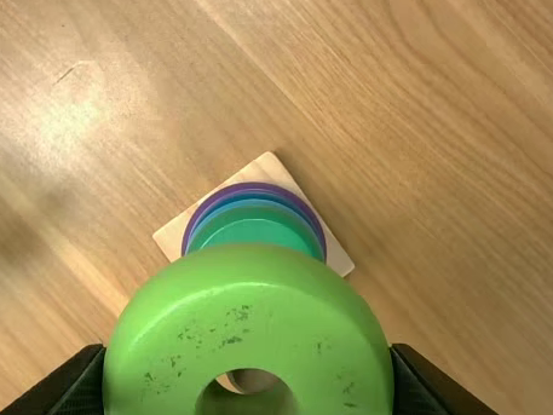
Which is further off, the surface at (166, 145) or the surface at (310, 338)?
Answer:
I think the surface at (166, 145).
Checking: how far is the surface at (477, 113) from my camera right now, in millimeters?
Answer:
It's about 288 mm away.
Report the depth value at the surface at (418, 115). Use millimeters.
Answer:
That's 286 mm.
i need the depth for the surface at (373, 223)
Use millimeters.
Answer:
Roughly 289 mm.
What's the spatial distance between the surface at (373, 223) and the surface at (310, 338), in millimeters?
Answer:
Roughly 221 mm in a straight line.
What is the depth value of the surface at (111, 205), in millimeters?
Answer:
Around 279 mm.
